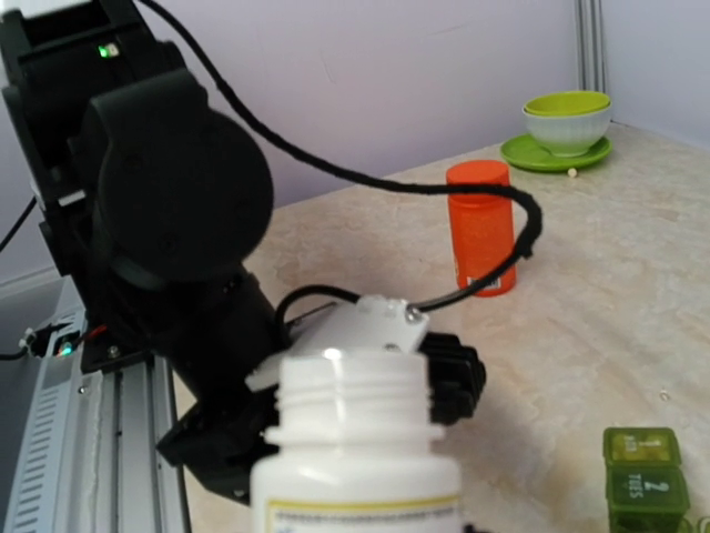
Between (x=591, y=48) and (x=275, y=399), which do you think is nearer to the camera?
(x=275, y=399)

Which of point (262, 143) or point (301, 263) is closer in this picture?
point (301, 263)

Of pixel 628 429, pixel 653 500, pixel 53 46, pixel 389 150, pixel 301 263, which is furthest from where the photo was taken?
pixel 389 150

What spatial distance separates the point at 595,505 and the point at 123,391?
0.368 m

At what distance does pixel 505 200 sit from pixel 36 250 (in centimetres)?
61.8

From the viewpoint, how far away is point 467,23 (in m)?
0.798

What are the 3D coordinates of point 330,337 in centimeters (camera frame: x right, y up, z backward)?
(-0.8, -2.9, -23.5)

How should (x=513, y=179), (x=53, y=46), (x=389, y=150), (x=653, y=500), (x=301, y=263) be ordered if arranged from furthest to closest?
(x=389, y=150), (x=513, y=179), (x=301, y=263), (x=653, y=500), (x=53, y=46)

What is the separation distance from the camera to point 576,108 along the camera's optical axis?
2.422ft

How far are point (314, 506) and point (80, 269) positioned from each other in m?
0.499

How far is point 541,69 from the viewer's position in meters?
0.871

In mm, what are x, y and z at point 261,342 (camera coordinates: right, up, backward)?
(-39, -34, -249)

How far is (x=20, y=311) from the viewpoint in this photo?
62.9cm

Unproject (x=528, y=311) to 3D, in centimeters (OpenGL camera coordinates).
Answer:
(14.6, -3.6, -44.9)

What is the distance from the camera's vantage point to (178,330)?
23.0cm

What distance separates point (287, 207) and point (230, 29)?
0.808ft

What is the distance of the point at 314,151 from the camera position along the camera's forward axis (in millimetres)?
796

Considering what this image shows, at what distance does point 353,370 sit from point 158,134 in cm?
12.1

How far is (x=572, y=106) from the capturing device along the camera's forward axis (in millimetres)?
742

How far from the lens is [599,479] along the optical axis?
295mm

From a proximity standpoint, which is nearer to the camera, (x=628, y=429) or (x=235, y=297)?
(x=235, y=297)

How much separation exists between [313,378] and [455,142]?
0.830 m

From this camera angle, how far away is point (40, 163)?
22.5cm
